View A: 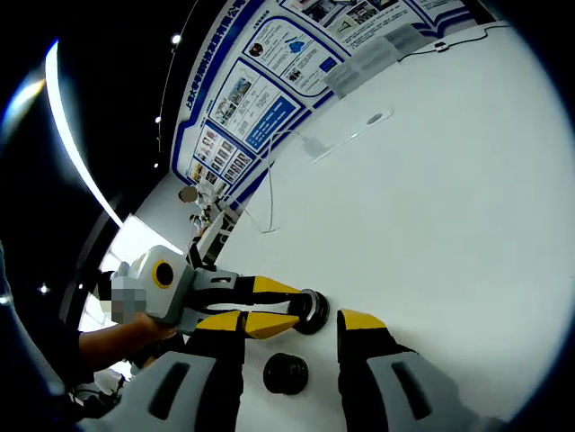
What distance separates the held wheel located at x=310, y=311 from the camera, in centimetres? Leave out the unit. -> 15.2
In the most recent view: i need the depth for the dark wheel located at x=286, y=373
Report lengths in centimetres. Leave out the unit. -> 12.1
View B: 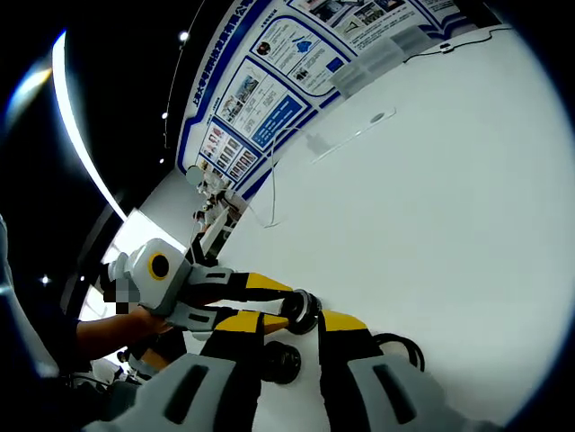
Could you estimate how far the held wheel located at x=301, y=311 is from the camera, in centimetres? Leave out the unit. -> 15.2
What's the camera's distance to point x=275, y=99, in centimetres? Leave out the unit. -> 194.9
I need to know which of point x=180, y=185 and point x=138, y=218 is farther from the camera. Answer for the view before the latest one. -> point x=180, y=185
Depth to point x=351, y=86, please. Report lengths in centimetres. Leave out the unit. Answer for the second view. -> 72.7
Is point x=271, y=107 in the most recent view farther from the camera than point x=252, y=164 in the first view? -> No
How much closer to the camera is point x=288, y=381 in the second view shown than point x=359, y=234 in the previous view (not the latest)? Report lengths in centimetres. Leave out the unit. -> 7.0
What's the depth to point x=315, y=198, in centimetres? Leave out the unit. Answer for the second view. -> 32.9
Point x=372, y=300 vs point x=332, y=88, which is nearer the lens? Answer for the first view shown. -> point x=372, y=300
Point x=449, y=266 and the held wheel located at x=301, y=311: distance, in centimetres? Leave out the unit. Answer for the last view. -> 12.2
